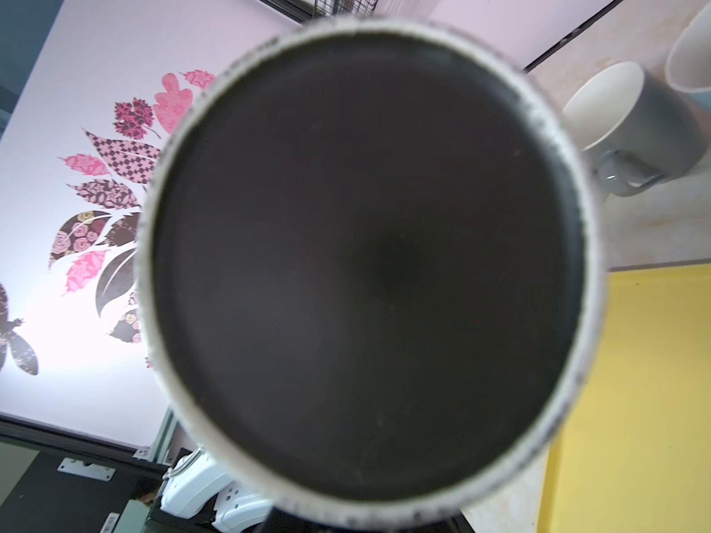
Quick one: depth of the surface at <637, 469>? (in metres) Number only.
0.245
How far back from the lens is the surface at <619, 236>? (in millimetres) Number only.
321
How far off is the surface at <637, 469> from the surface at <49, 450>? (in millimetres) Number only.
938
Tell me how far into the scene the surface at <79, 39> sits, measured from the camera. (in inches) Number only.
24.2
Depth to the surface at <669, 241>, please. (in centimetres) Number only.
27.5
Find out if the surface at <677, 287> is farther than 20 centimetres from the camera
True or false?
True
